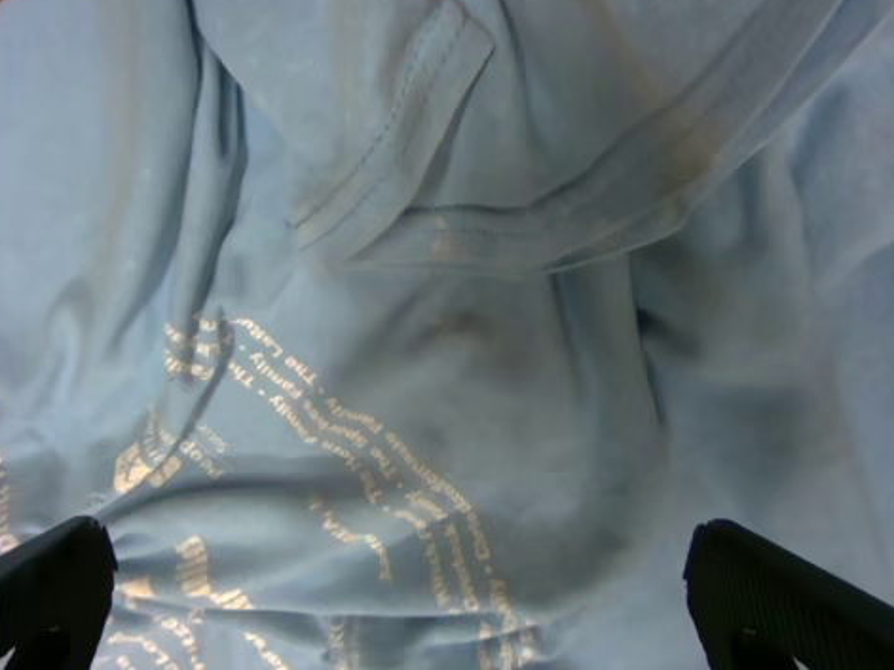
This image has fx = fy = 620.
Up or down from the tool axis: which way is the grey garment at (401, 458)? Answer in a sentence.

It's down in the gripper's frame.

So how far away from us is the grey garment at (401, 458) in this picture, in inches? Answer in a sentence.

That's 8 inches.

